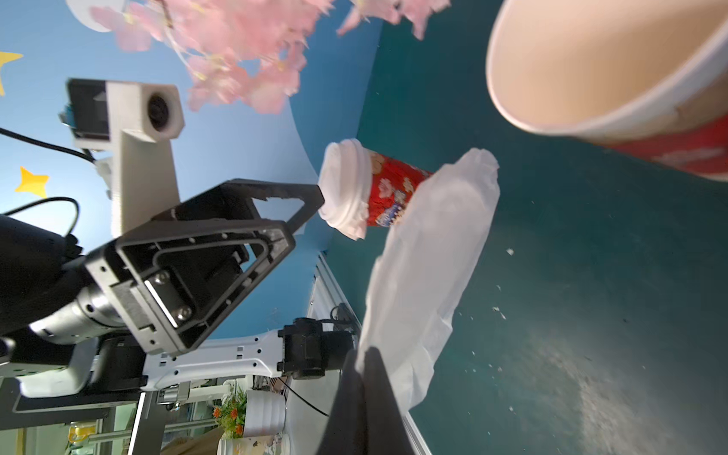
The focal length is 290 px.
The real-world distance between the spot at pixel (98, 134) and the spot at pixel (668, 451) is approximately 397 millimetres.
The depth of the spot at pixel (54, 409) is 311 millimetres.
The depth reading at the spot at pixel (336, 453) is 62 millimetres.
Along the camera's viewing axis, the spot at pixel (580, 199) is 254 millimetres out.
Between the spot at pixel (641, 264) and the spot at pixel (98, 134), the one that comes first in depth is the spot at pixel (98, 134).
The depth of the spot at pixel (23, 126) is 493 millimetres.
